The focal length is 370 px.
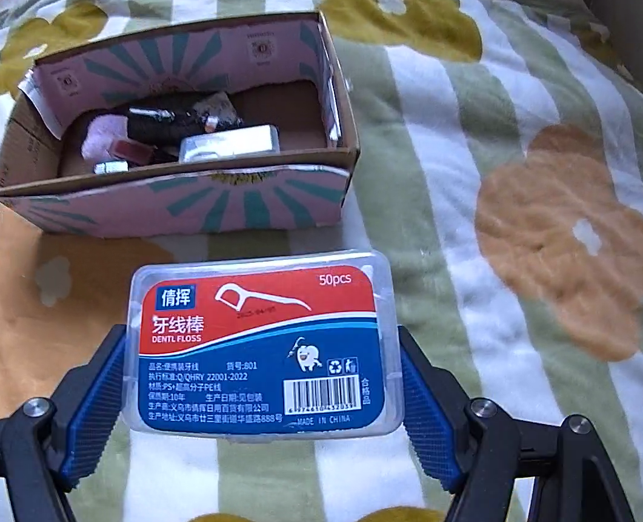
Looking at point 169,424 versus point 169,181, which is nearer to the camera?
point 169,424

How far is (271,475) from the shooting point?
240 mm

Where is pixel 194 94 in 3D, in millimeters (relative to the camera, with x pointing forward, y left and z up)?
(365, 136, 185)

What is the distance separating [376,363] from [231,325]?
4.0cm

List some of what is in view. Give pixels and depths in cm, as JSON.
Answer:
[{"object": "cardboard box", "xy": [196, 208], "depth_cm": 28.7}]

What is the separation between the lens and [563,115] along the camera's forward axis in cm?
36.5

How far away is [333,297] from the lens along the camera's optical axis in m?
0.100

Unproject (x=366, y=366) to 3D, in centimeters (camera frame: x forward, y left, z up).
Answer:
(9.4, -1.2, -2.7)

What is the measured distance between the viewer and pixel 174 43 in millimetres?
302

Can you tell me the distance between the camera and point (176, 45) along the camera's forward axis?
0.303 m

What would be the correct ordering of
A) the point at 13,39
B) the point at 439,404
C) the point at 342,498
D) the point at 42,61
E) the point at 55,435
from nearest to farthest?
the point at 55,435
the point at 439,404
the point at 342,498
the point at 42,61
the point at 13,39

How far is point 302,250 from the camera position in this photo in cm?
32.4

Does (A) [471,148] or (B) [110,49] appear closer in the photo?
(B) [110,49]

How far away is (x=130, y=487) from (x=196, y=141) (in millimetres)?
294

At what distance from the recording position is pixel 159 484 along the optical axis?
22.5cm

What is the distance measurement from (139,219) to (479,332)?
0.313m

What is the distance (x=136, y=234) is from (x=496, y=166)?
376mm

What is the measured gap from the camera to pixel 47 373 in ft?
0.828
